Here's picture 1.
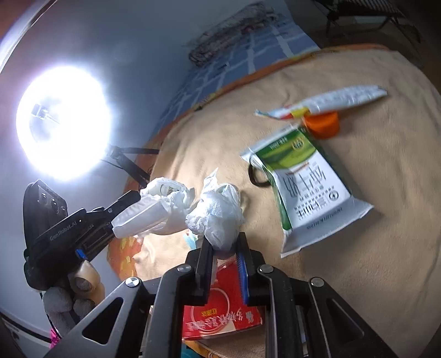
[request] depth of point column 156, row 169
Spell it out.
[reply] four hundred six millimetres
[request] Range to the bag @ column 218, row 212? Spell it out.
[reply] one hundred five millimetres
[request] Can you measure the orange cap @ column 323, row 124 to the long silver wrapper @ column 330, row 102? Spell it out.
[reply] thirty-five millimetres
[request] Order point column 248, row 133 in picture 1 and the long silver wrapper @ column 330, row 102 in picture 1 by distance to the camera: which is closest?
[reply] the long silver wrapper @ column 330, row 102 in picture 1
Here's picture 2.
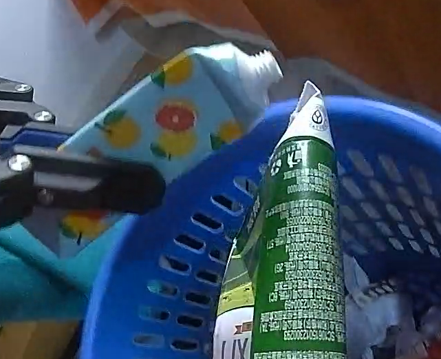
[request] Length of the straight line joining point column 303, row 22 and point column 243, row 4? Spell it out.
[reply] seventy-six millimetres
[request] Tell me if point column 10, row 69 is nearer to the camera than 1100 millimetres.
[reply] yes
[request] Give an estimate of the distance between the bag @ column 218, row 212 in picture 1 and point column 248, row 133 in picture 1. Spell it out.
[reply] two hundred ten millimetres
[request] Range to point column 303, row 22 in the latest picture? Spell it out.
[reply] three hundred one millimetres
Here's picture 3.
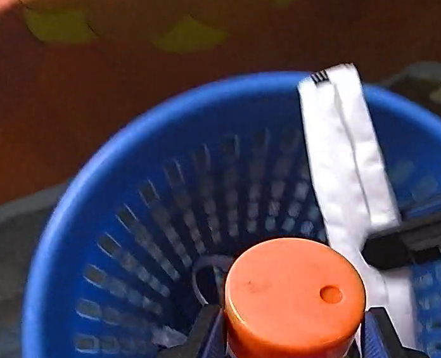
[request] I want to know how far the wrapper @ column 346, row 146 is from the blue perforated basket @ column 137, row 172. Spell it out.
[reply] one hundred one millimetres
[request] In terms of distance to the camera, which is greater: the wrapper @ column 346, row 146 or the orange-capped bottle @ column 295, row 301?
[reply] the wrapper
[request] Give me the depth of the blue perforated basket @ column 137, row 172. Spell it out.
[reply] one hundred ninety-one millimetres
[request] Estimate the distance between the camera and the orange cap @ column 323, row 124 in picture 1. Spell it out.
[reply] one hundred sixty-one millimetres
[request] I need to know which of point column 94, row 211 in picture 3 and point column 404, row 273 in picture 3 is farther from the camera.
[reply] point column 94, row 211 in picture 3
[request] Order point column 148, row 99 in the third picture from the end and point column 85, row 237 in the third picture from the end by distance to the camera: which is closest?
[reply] point column 85, row 237 in the third picture from the end
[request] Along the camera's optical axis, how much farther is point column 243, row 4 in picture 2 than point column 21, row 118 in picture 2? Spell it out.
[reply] one hundred ninety-three millimetres
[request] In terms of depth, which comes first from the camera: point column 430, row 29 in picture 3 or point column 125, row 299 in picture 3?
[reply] point column 125, row 299 in picture 3
